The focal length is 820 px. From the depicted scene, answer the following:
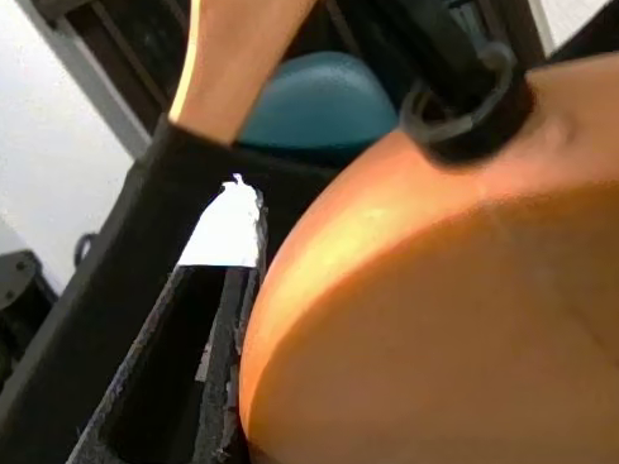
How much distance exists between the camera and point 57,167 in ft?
5.581

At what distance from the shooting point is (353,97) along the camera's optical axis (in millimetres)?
1530

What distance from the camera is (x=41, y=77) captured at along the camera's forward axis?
1.587m

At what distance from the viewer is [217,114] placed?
0.236 m

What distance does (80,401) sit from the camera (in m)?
0.269

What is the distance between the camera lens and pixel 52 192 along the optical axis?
1731mm

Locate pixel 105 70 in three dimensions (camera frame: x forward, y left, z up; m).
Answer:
(1.654, 0.401, 0.322)

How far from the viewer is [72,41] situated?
1.609 meters

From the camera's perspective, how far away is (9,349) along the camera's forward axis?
0.521 metres

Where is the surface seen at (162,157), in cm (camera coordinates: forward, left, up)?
(24.0, 4.2, 2.2)

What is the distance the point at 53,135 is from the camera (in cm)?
165.9

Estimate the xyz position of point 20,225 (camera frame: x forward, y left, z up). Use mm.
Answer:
(1769, 609, 13)
